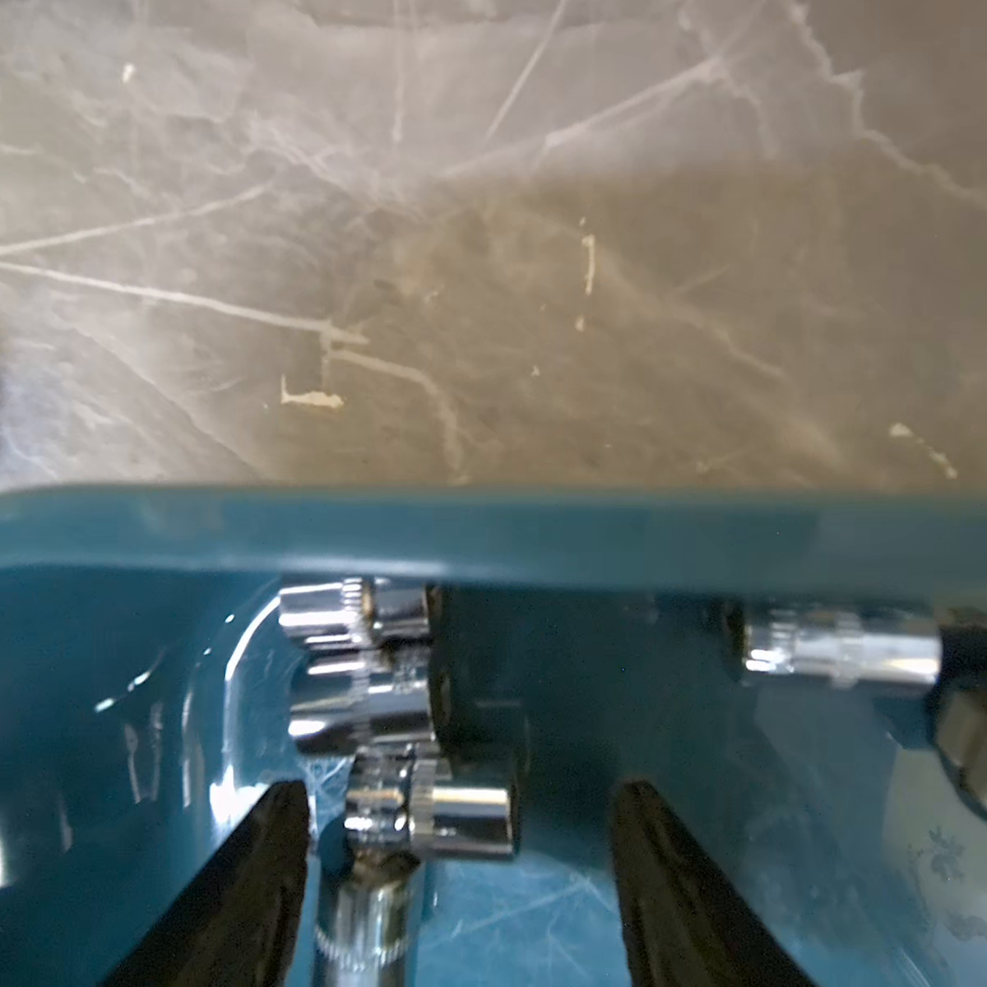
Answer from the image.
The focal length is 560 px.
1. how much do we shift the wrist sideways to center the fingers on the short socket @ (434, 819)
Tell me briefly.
From here, 0.002 m to the left.
